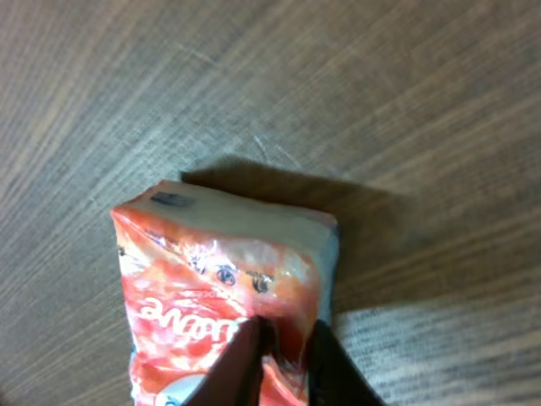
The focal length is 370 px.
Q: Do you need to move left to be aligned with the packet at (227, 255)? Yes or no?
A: Yes.
